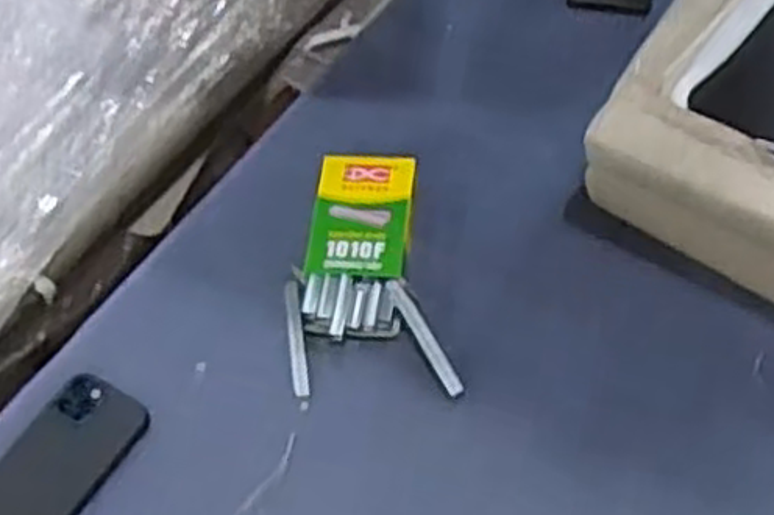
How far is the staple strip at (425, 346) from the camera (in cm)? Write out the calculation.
Endpoints: (391, 280), (459, 397)
Real size ≈ 10.2 cm
Size in pixels = √((459 - 391)² + (397 - 280)²) = 135 px
Focal length ≈ 1020 px
Distance from the camera = focal length · real size / size in pixels = 1020 · 10.2 / 135 = 77.1 cm
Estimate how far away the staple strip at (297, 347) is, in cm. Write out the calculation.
Endpoints: (289, 281), (303, 400)
Real size ≈ 9.1 cm
Size in pixels = √((303 - 289)² + (400 - 281)²) = 120 px
Distance from the camera = focal length · real size / size in pixels = 1020 · 9.1 / 120 = 77.3 cm
